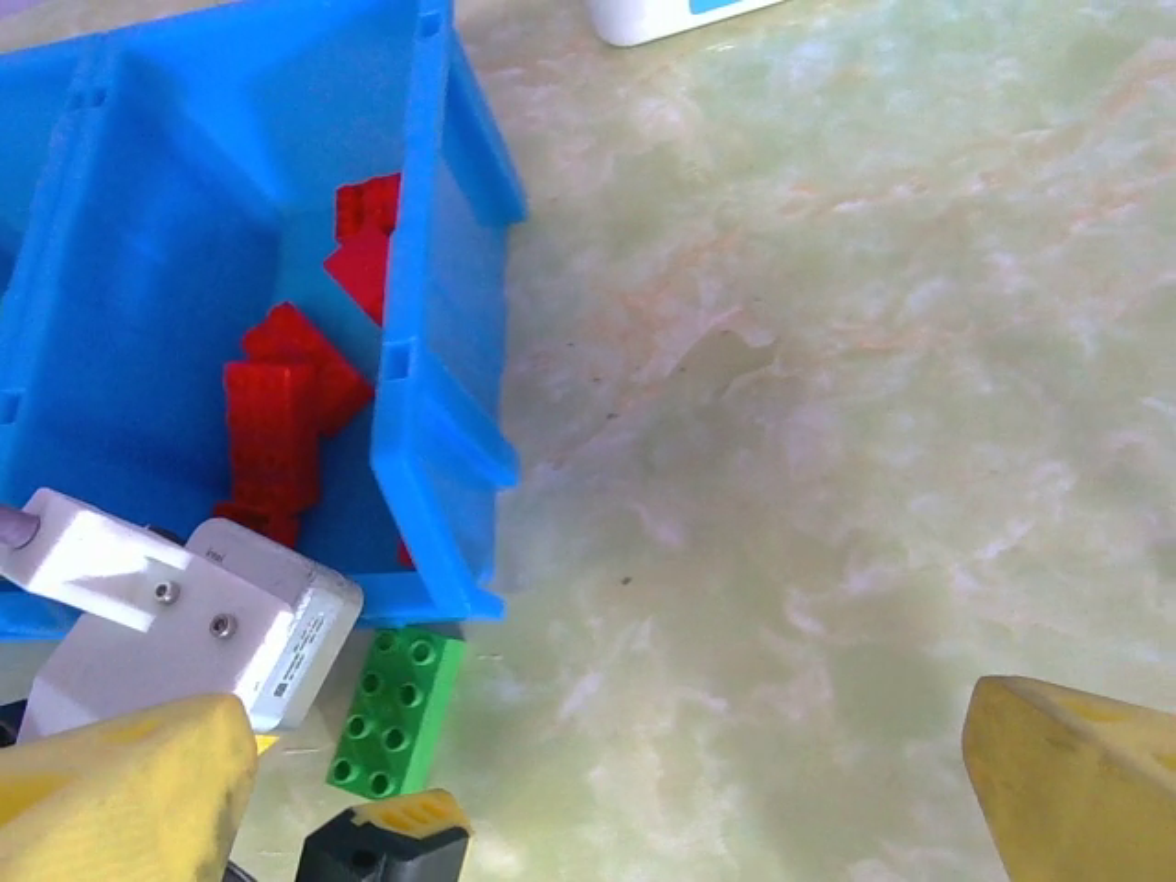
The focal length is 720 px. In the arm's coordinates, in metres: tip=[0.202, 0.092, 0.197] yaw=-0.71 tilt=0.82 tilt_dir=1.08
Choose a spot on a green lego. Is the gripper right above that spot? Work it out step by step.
Green lego: pixel (381, 761)
Spot straight below the gripper: (722, 712)
Gap right in the image ≈ -0.124 m
Gap up in the image ≈ -0.015 m
Image right, in the arm's axes = (cos(yaw), sin(yaw)) = (cos(-0.71), sin(-0.71)) = (0.758, -0.652)
Image up, in the arm's axes = (-sin(yaw), cos(yaw)) = (0.652, 0.758)
Move = gap right × image right + gap up × image up = -0.124 × (0.758, -0.652) + (-0.015) × (0.652, 0.758) = (-0.104, 0.069) m
New position = tip + move = (0.202, 0.092) + (-0.104, 0.069) = (0.098, 0.161) m
Length of the move = √((-0.104)² + 0.069²) = 0.125 m
Lined up (within 0.02 m)? 0.125 ≥ 0.02, so no
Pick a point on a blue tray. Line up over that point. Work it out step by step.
Blue tray: pixel (177, 151)
Spot straight below the gripper: (722, 712)
Gap right in the image ≈ -0.215 m
Gap up in the image ≈ 0.239 m
Image right, in the arm's axes = (cos(yaw), sin(yaw)) = (cos(-0.71), sin(-0.71)) = (0.758, -0.652)
Image up, in the arm's axes = (-sin(yaw), cos(yaw)) = (0.652, 0.758)
Move = gap right × image right + gap up × image up = -0.215 × (0.758, -0.652) + 0.239 × (0.652, 0.758) = (-0.007, 0.321) m
New position = tip + move = (0.202, 0.092) + (-0.007, 0.321) = (0.195, 0.413) m
Length of the move = √((-0.007)² + 0.321²) = 0.321 m
Already lined up (within 0.02 m)? 0.321 ≥ 0.02, so no
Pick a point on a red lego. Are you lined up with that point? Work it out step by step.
Red lego: pixel (287, 335)
Spot straight below the gripper: (722, 712)
Gap right in the image ≈ -0.184 m
Gap up in the image ≈ 0.169 m
Image right, in the arm's axes = (cos(yaw), sin(yaw)) = (cos(-0.71), sin(-0.71)) = (0.758, -0.652)
Image up, in the arm's axes = (-sin(yaw), cos(yaw)) = (0.652, 0.758)
Move = gap right × image right + gap up × image up = -0.184 × (0.758, -0.652) + 0.169 × (0.652, 0.758) = (-0.029, 0.248) m
New position = tip + move = (0.202, 0.092) + (-0.029, 0.248) = (0.173, 0.340) m
Length of the move = √((-0.029)² + 0.248²) = 0.250 m
Lined up (within 0.02 m)? 0.250 ≥ 0.02, so no
